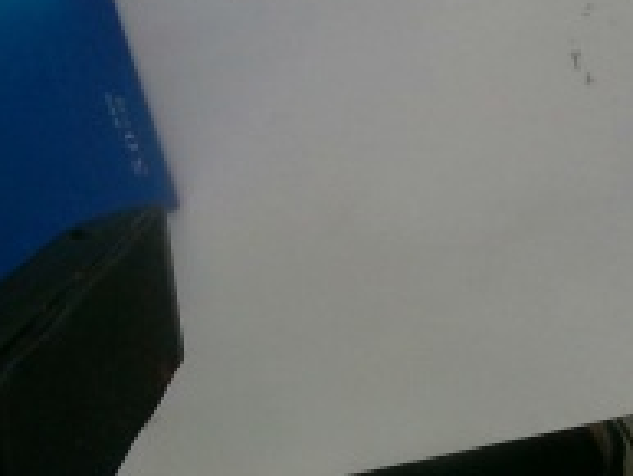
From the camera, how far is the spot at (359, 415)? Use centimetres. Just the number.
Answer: 33.3
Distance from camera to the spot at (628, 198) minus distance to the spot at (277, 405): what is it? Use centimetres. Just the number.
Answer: -4.6
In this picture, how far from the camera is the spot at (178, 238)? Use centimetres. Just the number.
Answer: 32.8
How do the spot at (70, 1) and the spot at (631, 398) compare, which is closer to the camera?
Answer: spot at (70, 1)
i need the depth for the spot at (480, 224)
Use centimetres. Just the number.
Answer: 30.5
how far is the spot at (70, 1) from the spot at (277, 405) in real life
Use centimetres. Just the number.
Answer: 19.1
